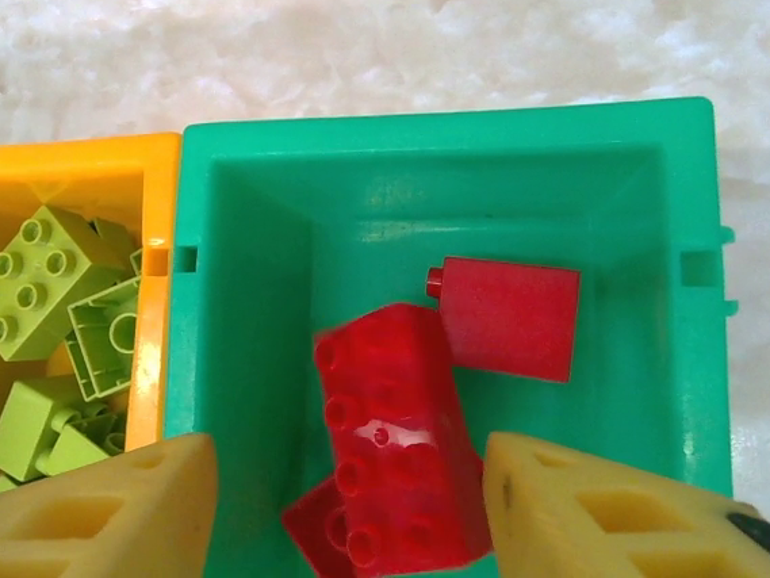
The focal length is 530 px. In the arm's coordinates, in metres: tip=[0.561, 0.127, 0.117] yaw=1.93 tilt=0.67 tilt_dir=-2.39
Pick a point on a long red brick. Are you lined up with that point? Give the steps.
Long red brick: at (394, 456)
Where the gripper would land, going straight down: (396, 426)
Error right in the image ≈ -0.001 m
Error up in the image ≈ -0.007 m
Image right, in the arm's axes = (cos(yaw), sin(yaw)) = (cos(1.93), sin(1.93)) = (-0.352, 0.936)
Image up, in the arm's axes = (-sin(yaw), cos(yaw)) = (-0.936, -0.352)
Move = error right × image right + error up × image up = -0.001 × (-0.352, 0.936) + (-0.007) × (-0.936, -0.352) = (0.007, 0.002) m
Goal = tip + move = (0.561, 0.127) + (0.007, 0.002) = (0.568, 0.129) m
Distance to move = √(0.007² + 0.002²) = 0.007 m
Lined up (within 0.02 m)? 0.007 < 0.02, so yes
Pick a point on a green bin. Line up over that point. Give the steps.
Green bin: at (441, 131)
Where the gripper would land, going straight down: (396, 426)
Error right in the image ≈ 0.015 m
Error up in the image ≈ 0.067 m
Image right, in the arm's axes = (cos(yaw), sin(yaw)) = (cos(1.93), sin(1.93)) = (-0.352, 0.936)
Image up, in the arm's axes = (-sin(yaw), cos(yaw)) = (-0.936, -0.352)
Move = error right × image right + error up × image up = 0.015 × (-0.352, 0.936) + 0.067 × (-0.936, -0.352) = (-0.068, -0.010) m
Goal = tip + move = (0.561, 0.127) + (-0.068, -0.010) = (0.493, 0.117) m
Distance to move = √((-0.068)² + (-0.010)²) = 0.069 m
Already lined up (within 0.02 m)? 0.069 ≥ 0.02, so no
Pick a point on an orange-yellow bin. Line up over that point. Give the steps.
Orange-yellow bin: at (49, 159)
Where the gripper would land, going straight down: (396, 426)
Error right in the image ≈ -0.093 m
Error up in the image ≈ 0.071 m
Image right, in the arm's axes = (cos(yaw), sin(yaw)) = (cos(1.93), sin(1.93)) = (-0.352, 0.936)
Image up, in the arm's axes = (-sin(yaw), cos(yaw)) = (-0.936, -0.352)
Move = error right × image right + error up × image up = -0.093 × (-0.352, 0.936) + 0.071 × (-0.936, -0.352) = (-0.034, -0.112) m
Goal = tip + move = (0.561, 0.127) + (-0.034, -0.112) = (0.527, 0.015) m
Distance to move = √((-0.034)² + (-0.112)²) = 0.117 m
Already lined up (within 0.02 m)? 0.117 ≥ 0.02, so no
